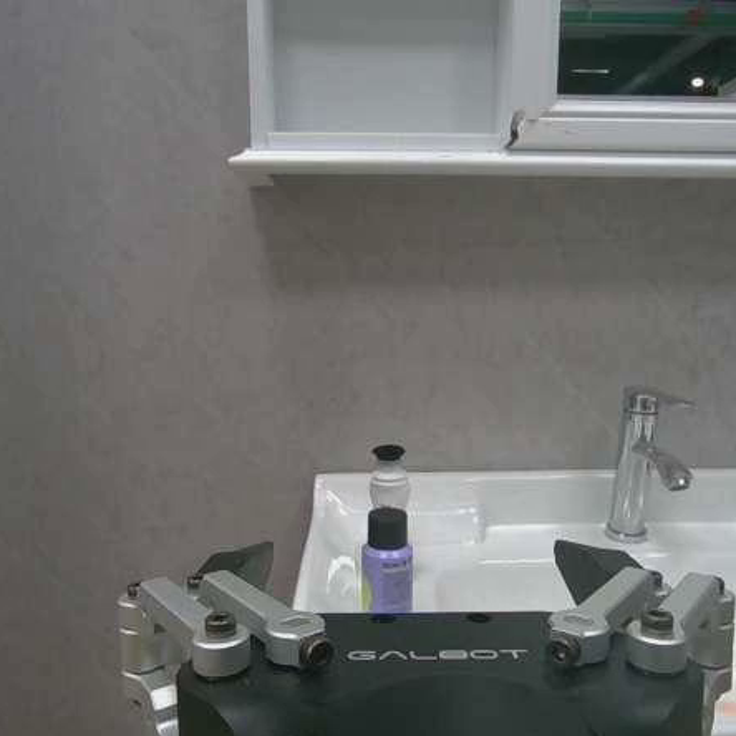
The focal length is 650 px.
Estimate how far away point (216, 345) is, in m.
0.834
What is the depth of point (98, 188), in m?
0.796
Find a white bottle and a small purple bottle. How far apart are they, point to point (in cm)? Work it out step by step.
White bottle: pixel (388, 488), depth ≈ 67.1 cm
Small purple bottle: pixel (388, 554), depth ≈ 54.6 cm
Offset across the image ≈ 4.0 cm
Depth offset = 67.1 - 54.6 = 12.5 cm
Straight-line distance = √(offset across the image² + depth offset²) = √(4.0² + 12.5²) = 13.1 cm
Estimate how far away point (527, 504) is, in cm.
85.5
